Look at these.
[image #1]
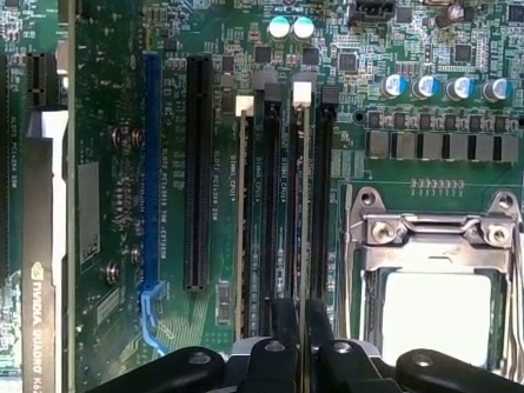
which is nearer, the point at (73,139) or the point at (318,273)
point at (73,139)
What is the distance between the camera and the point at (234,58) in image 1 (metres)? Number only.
0.180
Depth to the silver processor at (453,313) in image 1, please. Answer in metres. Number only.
0.186
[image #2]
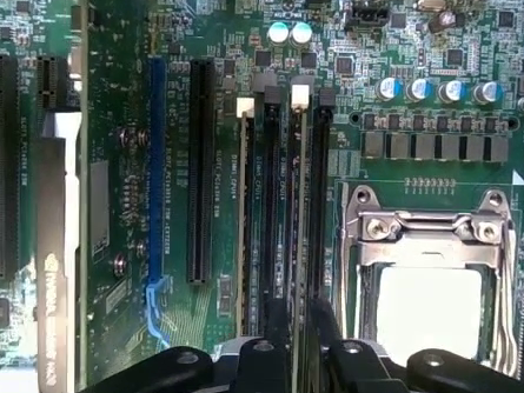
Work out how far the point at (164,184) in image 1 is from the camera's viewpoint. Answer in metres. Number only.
0.185
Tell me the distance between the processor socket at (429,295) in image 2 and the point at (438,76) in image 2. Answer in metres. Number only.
0.091
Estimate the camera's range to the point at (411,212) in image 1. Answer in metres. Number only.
0.186
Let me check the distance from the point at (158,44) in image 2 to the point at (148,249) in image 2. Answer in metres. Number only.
0.084
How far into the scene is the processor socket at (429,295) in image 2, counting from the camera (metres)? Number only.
0.193
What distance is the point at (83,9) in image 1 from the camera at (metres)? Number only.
0.114
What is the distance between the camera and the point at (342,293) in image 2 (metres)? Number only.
0.196
